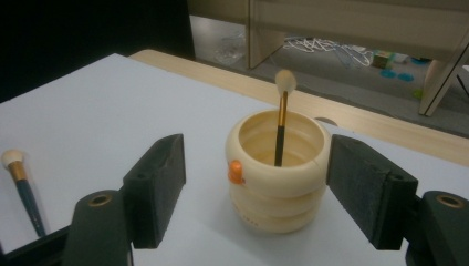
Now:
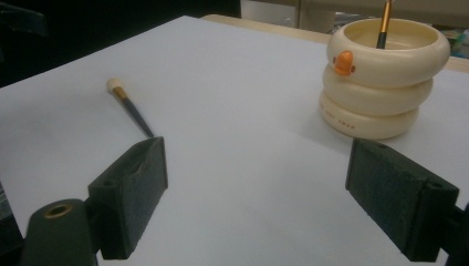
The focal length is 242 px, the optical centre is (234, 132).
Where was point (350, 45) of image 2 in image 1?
[241, 155]
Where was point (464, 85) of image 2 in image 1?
hidden
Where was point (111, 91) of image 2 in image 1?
[6, 167]
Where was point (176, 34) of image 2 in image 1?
[100, 82]
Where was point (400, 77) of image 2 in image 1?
[288, 192]
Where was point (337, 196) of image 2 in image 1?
out of view
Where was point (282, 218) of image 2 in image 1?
out of view
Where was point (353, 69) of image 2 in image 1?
[243, 180]
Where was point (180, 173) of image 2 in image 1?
out of view
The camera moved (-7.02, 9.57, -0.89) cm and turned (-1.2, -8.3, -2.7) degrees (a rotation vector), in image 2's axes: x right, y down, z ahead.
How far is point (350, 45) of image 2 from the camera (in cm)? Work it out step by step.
Match in image 1: (241, 155)
Lens distortion: small
With the camera's turn undone = (241, 155) rotated by (1.2, 8.3, 2.7) degrees = (275, 151)
Parallax in y = 151 - 45 = 106 px
Pixels from centre = 151 - 132 = 19 px
Depth = (focal length * move down - pixels from centre * move ahead) / parallax = (242 * 9.57 - 19 * (-0.89)) / 106 = (2315.94 - (-16.91)) / 106 = 2332.85 / 106 = 22.0 cm
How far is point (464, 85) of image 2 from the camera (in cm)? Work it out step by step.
Match in image 1: hidden, so can't triangulate
Depth by eye: about 31.7 cm
